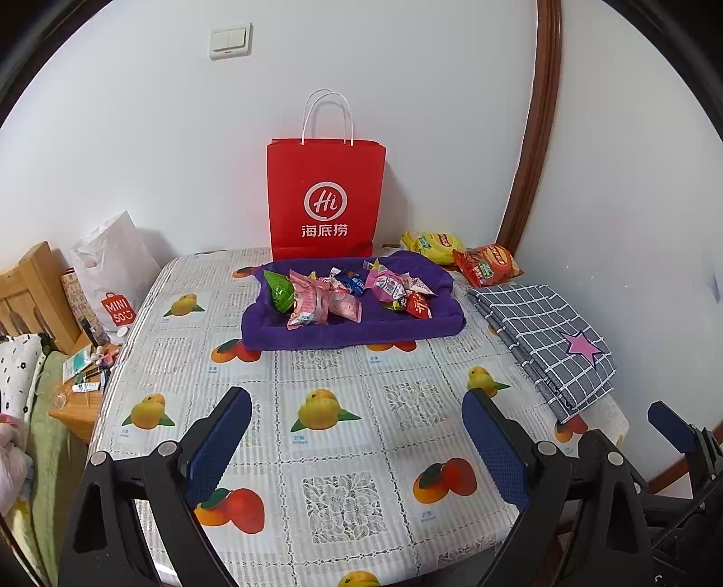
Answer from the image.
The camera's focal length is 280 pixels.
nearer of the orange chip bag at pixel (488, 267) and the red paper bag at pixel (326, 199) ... red paper bag
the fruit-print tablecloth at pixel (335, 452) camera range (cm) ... 29
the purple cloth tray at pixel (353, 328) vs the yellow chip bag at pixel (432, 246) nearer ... purple cloth tray
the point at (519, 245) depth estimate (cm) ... 77
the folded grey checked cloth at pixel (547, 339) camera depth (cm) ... 44
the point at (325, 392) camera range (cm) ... 36
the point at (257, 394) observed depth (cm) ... 34
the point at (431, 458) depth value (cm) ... 29
